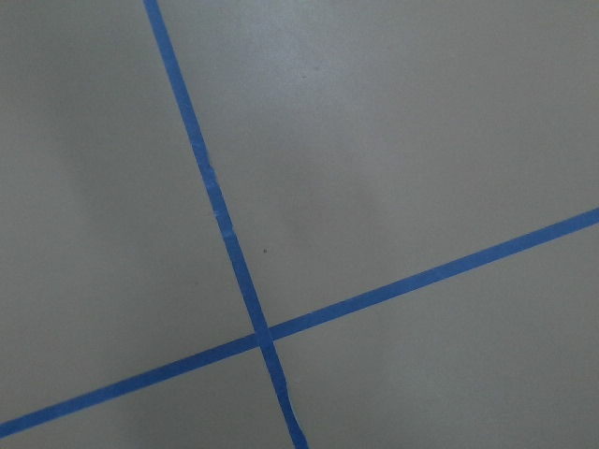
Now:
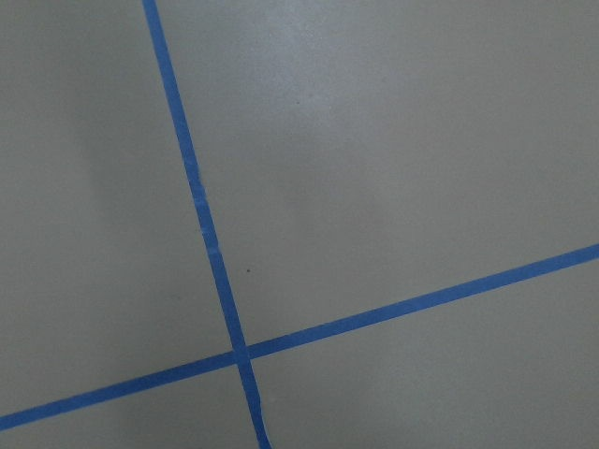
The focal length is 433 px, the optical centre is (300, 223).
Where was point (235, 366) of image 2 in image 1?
[258, 348]
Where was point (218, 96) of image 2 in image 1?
[222, 76]
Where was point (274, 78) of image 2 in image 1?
[278, 53]
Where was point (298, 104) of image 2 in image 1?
[304, 78]
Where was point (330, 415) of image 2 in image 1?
[358, 392]
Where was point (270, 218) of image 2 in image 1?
[284, 196]
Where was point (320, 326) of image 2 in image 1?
[342, 303]
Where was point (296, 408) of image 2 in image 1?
[323, 387]
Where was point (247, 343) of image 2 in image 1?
[269, 325]
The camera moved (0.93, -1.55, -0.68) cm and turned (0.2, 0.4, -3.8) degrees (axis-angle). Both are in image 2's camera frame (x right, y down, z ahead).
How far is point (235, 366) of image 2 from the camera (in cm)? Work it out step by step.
Match in image 1: (258, 348)
Lens distortion: small
Corrected for the turn = (258, 348) rotated by (-0.2, -0.4, 3.8) degrees = (247, 347)
Disparity in y = 347 - 366 = -19 px
Pixels from centre = 347 - 223 = 124 px
Depth = (focal length * move down - pixels from centre * move ahead) / disparity = (433 * (-1.55) - 124 * (-0.68)) / (-19) = (-671.15 - (-84.32)) / (-19) = -586.83 / (-19) = 30.9 cm
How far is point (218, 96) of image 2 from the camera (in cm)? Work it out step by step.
Match in image 1: (222, 76)
Lens distortion: small
Corrected for the turn = (222, 76) rotated by (-0.2, -0.4, 3.8) degrees = (229, 73)
Disparity in y = 73 - 96 = -23 px
Pixels from centre = 73 - 223 = -150 px
Depth = (focal length * move down - pixels from centre * move ahead) / disparity = (433 * (-1.55) - (-150) * (-0.68)) / (-23) = (-671.15 - 102) / (-23) = -773.15 / (-23) = 33.6 cm
